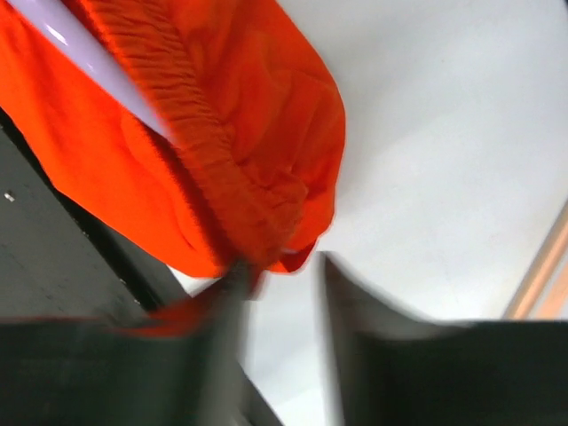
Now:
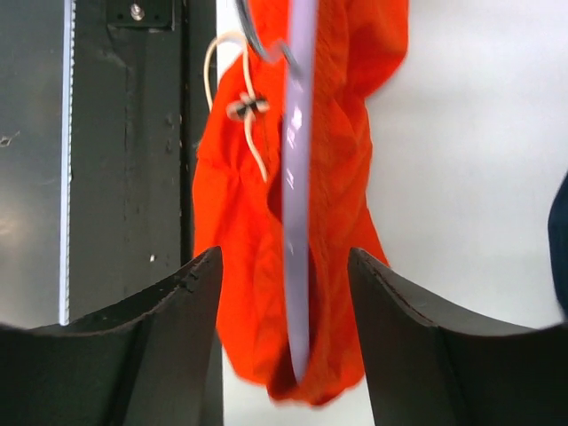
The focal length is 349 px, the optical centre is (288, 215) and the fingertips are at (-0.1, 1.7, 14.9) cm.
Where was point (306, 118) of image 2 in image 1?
out of view
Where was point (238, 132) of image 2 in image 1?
out of view
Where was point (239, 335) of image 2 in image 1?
[163, 240]
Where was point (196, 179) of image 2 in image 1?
out of view
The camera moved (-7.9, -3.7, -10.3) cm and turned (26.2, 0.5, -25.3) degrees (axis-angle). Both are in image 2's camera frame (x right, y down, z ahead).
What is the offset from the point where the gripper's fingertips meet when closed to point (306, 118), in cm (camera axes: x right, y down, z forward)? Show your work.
Same point in image 1: out of view, so can't triangulate
Depth: about 16.3 cm
Right of the camera = (x - centre x) * depth / focal length = (306 - 288) * 16.3 / 349 = 0.8 cm
Down from the camera = (y - centre y) * depth / focal length = (118 - 215) * 16.3 / 349 = -4.5 cm
Offset = (right, down, depth) - fingertips = (0.8, -4.5, 16.3) - (-0.1, 1.7, 14.9) = (0.9, -6.2, 1.4) cm
If I closed now, would that point be between the fingertips? no
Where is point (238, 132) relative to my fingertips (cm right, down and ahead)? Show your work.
Same point in image 1: out of view, so can't triangulate
Depth: about 35.9 cm
Right of the camera = (x - centre x) * depth / focal length = (238 - 288) * 35.9 / 349 = -5.1 cm
Down from the camera = (y - centre y) * depth / focal length = (132 - 215) * 35.9 / 349 = -8.5 cm
Offset = (right, down, depth) - fingertips = (-5.1, -8.5, 35.9) - (-0.1, 1.7, 14.9) = (-5.0, -10.2, 21.0) cm
If I closed now, would that point be between the fingertips? no
